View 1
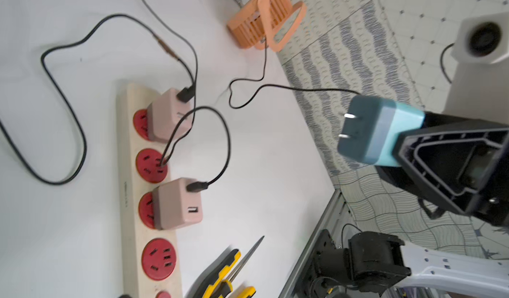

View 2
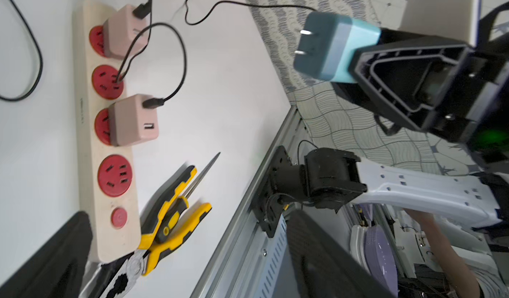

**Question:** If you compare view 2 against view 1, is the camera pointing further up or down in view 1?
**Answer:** Up.

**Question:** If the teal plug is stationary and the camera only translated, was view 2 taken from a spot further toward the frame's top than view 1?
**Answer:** No.

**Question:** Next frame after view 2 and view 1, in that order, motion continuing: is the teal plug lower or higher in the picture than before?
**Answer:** Lower.

